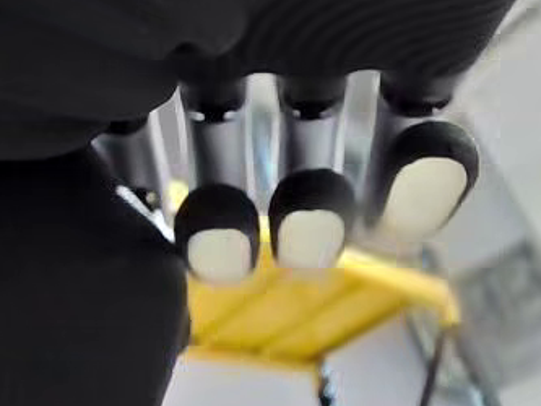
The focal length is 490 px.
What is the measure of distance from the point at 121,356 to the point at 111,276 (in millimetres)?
15

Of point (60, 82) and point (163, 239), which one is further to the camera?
point (163, 239)

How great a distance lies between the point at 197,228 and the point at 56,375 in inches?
1.77

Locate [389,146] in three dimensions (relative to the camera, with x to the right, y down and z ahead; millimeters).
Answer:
(25, -11, 108)

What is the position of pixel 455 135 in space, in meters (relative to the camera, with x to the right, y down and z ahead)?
(0.037, -0.013, 0.104)

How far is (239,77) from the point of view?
10.2 cm

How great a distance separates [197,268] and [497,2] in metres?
0.074

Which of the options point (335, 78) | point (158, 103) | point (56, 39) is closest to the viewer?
point (56, 39)

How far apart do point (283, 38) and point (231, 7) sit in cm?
1.9

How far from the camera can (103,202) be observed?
8.9 centimetres

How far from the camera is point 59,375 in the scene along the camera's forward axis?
0.070 meters

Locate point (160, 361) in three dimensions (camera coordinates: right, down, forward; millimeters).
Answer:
(-21, 30, 89)

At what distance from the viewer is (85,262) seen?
0.084 meters

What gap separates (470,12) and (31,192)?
73 millimetres

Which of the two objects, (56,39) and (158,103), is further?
(158,103)

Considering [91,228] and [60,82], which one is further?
[91,228]

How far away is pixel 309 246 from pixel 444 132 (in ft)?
0.126

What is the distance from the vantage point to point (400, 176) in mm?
106

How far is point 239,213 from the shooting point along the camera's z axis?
11.0 cm

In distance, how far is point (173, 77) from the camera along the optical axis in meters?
0.077

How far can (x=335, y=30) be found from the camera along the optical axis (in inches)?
3.39

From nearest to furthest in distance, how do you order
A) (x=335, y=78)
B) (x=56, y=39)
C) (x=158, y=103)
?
(x=56, y=39), (x=158, y=103), (x=335, y=78)

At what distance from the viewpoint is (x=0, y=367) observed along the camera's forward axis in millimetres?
64
